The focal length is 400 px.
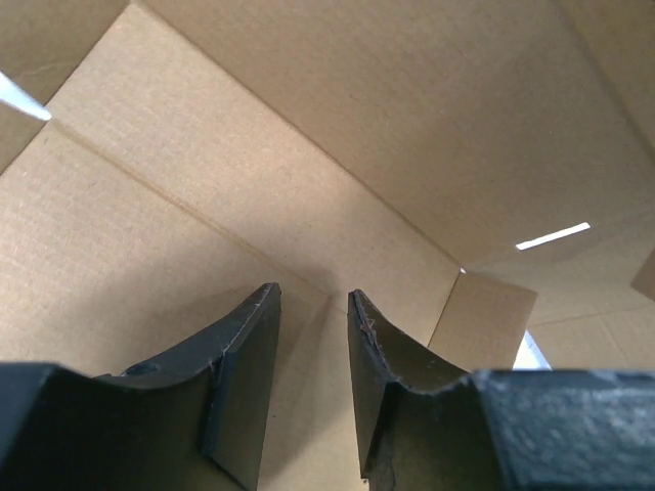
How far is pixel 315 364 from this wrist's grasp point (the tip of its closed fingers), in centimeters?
3.1

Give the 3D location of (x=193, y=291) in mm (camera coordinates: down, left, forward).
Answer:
(14, 46, 140)

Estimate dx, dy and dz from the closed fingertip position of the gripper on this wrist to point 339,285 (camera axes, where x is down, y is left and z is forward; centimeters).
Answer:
(-0.2, -1.1, 1.7)

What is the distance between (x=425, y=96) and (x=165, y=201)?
3.56 inches

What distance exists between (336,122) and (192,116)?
1.98 inches

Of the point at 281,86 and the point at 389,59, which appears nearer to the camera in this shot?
the point at 389,59

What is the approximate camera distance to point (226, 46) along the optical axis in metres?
0.134

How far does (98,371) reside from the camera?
4.85 inches

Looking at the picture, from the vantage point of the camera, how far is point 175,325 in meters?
0.136

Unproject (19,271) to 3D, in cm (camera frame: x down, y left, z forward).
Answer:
(0.6, 8.9, 11.6)

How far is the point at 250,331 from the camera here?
0.098 m

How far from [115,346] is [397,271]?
0.373 feet

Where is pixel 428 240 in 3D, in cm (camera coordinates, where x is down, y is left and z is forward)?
(-0.4, -4.7, 18.6)

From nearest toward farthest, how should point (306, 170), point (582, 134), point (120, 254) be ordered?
point (582, 134) < point (120, 254) < point (306, 170)

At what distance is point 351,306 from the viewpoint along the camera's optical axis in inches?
5.17

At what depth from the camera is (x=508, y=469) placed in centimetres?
2.9

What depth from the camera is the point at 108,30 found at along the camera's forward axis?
0.128 meters

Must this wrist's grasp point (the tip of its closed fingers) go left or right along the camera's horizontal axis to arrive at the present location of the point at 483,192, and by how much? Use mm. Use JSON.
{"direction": "right", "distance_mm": 61}

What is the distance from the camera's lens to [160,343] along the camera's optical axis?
13.3 cm

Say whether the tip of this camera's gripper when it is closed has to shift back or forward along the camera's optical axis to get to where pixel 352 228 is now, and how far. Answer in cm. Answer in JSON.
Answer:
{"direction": "forward", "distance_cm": 1.9}

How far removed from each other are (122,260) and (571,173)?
14.2 cm

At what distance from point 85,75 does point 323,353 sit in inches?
5.04

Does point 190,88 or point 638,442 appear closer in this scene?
point 638,442

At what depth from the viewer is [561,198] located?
0.129 m

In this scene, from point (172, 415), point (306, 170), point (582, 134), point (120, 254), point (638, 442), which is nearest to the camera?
point (638, 442)

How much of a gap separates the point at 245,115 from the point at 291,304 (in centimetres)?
7.3

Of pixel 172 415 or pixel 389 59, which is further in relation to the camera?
pixel 389 59
